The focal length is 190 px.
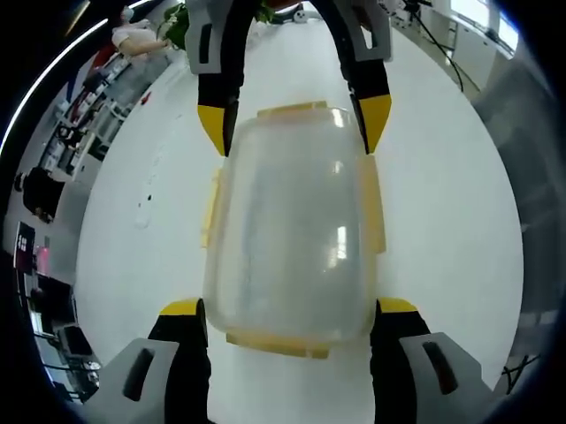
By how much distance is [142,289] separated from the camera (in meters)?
0.207

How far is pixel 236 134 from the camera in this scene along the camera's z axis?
0.620ft

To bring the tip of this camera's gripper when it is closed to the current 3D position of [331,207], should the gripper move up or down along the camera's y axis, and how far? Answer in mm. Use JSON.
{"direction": "up", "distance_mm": 55}

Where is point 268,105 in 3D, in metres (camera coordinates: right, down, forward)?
(-0.030, -0.167, 0.258)

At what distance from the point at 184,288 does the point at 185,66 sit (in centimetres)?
87.5

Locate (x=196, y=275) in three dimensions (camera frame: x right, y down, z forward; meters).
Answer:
(-0.106, 0.073, 0.192)

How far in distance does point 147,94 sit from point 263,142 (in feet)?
3.050

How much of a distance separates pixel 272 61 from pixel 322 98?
8.32 inches

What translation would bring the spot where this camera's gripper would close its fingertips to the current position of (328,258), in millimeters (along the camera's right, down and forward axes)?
(33, -17, 10)

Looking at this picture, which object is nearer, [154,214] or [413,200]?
[413,200]

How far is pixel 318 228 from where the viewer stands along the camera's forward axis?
144 mm

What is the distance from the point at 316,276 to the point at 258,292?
0.047 meters

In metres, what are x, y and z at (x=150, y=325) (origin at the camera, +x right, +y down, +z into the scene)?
(-0.203, 0.168, 0.184)

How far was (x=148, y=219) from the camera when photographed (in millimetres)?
248

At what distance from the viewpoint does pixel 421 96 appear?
19.9 centimetres

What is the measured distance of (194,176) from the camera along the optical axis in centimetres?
24.5

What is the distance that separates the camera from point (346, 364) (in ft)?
0.409

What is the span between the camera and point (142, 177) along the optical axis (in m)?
0.295

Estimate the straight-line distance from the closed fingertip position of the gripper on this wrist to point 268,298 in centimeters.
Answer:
2.3

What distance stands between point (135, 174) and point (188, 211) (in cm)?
24.3

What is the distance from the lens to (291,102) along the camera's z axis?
24.9 cm

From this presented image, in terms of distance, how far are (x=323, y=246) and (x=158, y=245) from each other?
9.10 inches

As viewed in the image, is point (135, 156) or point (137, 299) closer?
point (137, 299)

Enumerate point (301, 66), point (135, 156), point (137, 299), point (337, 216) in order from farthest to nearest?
1. point (135, 156)
2. point (301, 66)
3. point (137, 299)
4. point (337, 216)

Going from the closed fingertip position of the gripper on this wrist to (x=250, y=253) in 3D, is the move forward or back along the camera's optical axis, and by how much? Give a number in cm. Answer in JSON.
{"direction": "forward", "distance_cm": 2.7}

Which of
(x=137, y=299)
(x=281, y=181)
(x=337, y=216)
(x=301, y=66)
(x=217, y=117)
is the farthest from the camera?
(x=301, y=66)

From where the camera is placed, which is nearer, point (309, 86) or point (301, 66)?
point (309, 86)
